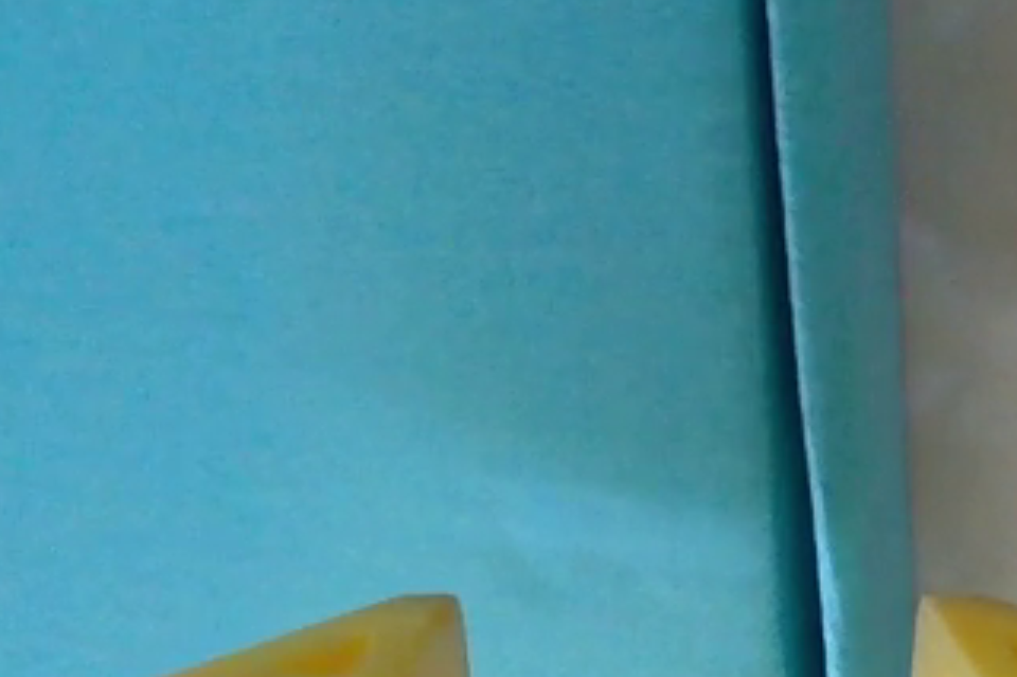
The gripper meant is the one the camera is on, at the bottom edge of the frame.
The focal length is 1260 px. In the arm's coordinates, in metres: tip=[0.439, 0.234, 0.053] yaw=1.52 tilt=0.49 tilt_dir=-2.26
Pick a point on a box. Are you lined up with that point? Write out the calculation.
Box: pixel (290, 173)
Going straight down, the gripper lands at: (772, 556)
Gap right in the picture ≈ -0.049 m
Gap up in the picture ≈ 0.032 m
Picture right, in the arm's axes = (cos(yaw), sin(yaw)) = (cos(1.52), sin(1.52)) = (0.051, 0.999)
Picture up, in the arm's axes = (-sin(yaw), cos(yaw)) = (-0.999, 0.051)
Move = gap right × picture right + gap up × picture up = -0.049 × (0.051, 0.999) + 0.032 × (-0.999, 0.051) = (-0.034, -0.047) m
Goal = tip + move = (0.439, 0.234) + (-0.034, -0.047) = (0.405, 0.187) m
Distance to move = √((-0.034)² + (-0.047)²) = 0.058 m
Lined up (within 0.02 m)? 0.058 ≥ 0.02, so no
